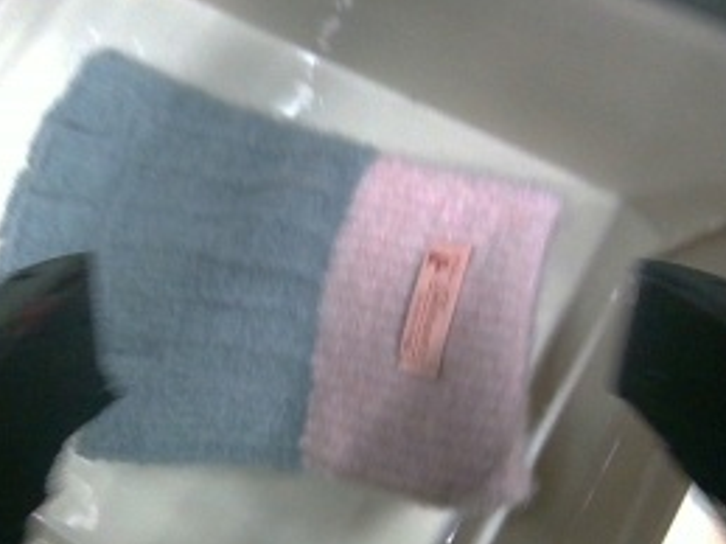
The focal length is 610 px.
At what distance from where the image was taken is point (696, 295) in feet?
0.280

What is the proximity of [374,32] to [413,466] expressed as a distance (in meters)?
0.120

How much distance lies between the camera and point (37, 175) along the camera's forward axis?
0.569 feet

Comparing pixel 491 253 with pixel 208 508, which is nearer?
pixel 491 253

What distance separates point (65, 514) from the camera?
178 mm

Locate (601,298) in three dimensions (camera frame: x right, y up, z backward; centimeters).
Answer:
(6.9, -0.8, -18.5)

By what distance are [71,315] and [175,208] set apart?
9.5 cm

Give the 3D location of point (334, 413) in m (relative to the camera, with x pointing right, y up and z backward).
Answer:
(-0.007, -0.034, -0.148)

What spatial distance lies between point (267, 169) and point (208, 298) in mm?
40

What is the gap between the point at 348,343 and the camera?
0.149 m

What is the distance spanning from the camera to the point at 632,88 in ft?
0.481

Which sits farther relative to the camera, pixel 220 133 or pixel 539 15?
pixel 220 133

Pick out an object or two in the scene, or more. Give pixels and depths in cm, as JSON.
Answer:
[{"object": "grey-and-pink knit glove", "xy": [267, 279], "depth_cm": 15.9}]

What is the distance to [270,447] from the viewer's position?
15.2cm

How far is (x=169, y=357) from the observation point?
161mm

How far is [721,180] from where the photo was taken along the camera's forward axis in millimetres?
155

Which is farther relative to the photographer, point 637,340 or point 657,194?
point 657,194

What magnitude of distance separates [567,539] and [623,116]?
0.356 ft
